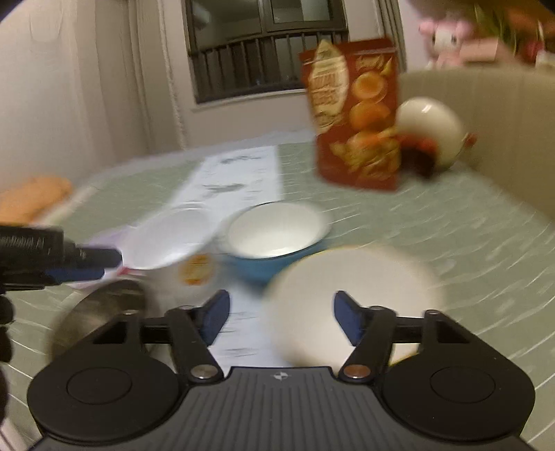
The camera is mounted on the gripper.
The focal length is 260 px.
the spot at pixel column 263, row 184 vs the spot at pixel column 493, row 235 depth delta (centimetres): 32
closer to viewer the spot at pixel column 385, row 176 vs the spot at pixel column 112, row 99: spot at pixel column 385, row 176
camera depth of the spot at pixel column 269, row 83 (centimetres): 194
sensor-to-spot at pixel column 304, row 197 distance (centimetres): 55
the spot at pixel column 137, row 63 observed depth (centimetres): 166
